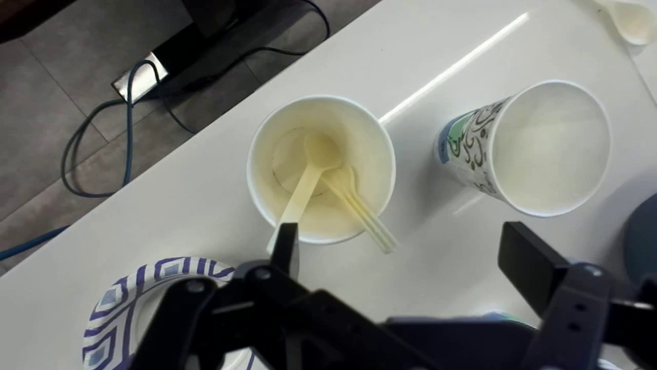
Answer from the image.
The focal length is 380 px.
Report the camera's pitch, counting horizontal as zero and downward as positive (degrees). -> 79
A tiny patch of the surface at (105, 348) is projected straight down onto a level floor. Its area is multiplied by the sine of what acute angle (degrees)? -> 35
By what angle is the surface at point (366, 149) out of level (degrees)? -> 83
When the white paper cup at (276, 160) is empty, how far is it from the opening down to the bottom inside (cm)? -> 11
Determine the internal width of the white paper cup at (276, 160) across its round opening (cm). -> 8
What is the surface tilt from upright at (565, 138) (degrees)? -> 8
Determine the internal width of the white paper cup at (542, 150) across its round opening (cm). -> 8
